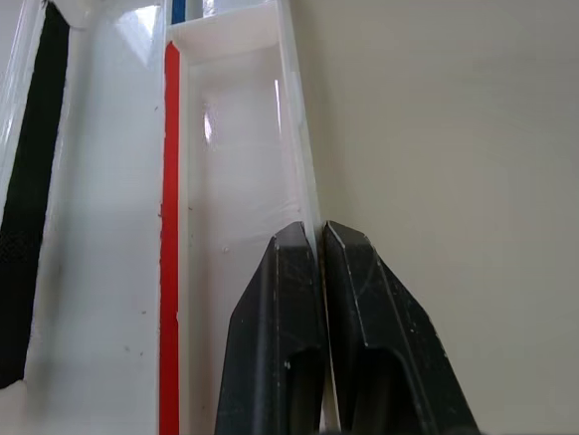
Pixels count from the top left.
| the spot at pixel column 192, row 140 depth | 4.7 inches. |
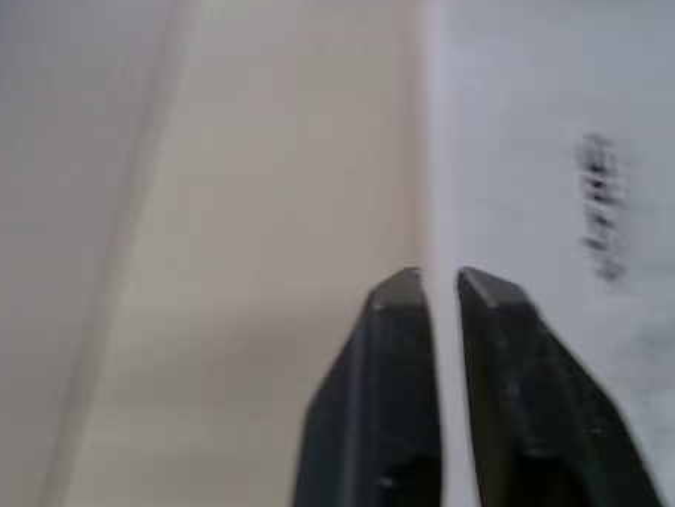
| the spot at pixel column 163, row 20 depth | 10.6 inches. |
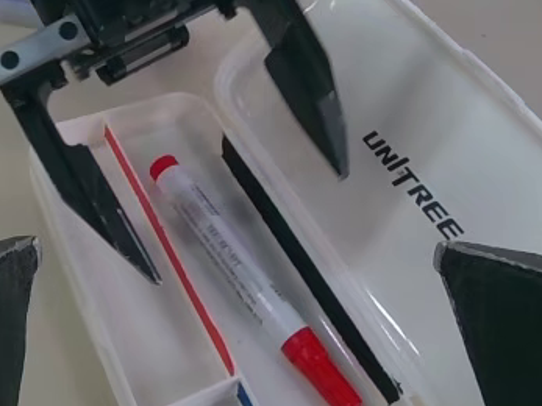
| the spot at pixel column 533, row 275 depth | 3.2 inches. |
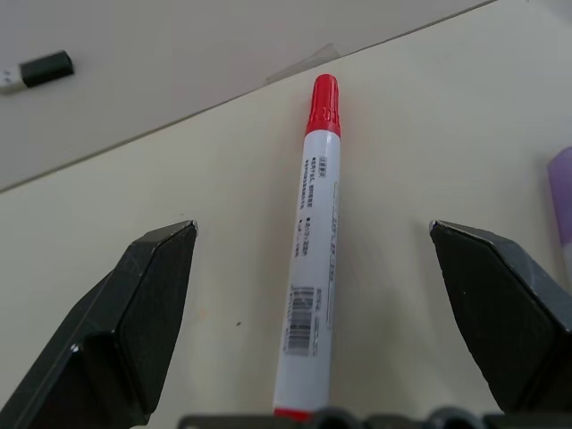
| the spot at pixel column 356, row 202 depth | 4.9 inches. |
